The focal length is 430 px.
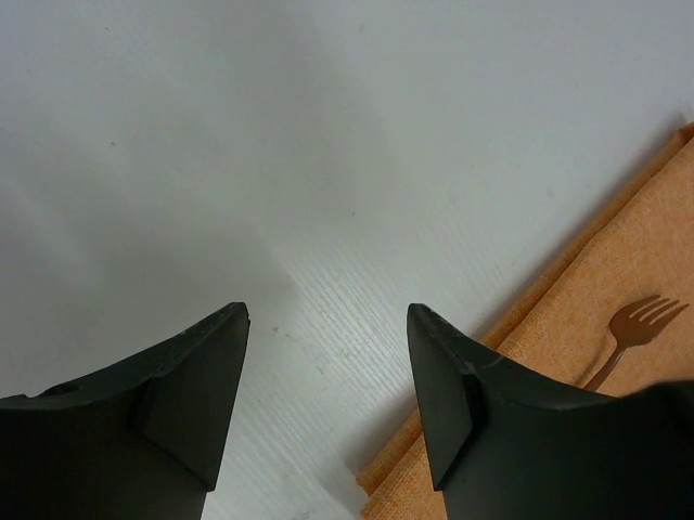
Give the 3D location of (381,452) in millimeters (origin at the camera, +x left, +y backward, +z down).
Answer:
(-16, -213, 94)

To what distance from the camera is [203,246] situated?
19.3 centimetres

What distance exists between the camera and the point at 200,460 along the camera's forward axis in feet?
0.33

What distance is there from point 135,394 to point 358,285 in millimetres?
154

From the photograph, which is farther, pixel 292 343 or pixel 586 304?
pixel 586 304

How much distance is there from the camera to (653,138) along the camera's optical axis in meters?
0.30

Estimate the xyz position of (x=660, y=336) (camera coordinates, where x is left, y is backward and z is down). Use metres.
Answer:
(-0.218, -0.294, 0.049)

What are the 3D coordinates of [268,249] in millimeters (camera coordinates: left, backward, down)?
(39, -203, -8)

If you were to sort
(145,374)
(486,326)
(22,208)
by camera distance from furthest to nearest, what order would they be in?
(486,326) > (22,208) > (145,374)

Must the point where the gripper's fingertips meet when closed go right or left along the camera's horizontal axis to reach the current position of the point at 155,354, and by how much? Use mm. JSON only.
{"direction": "left", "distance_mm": 38}

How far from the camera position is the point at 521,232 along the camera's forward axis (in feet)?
0.85

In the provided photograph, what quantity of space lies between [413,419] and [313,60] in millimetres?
191

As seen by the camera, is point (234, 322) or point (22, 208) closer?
point (234, 322)

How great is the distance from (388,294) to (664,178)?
0.699 ft

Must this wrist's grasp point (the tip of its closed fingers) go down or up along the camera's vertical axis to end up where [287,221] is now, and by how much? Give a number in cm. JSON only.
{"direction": "up", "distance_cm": 3.8}

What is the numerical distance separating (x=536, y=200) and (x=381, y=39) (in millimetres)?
133

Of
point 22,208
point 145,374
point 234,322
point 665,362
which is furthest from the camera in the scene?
point 665,362

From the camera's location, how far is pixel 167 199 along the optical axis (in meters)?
0.19

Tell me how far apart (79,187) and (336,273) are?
11.9 centimetres

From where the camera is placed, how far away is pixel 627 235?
0.895ft

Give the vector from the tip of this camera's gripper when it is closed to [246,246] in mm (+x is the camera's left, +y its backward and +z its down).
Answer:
(43, -50, -25)

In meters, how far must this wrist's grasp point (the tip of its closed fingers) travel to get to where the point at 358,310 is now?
0.07

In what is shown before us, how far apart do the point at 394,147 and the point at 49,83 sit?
158mm

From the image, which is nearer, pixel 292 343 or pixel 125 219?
pixel 125 219

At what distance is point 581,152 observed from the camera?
27.8 centimetres

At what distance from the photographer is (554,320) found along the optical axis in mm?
251

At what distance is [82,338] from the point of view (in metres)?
0.17
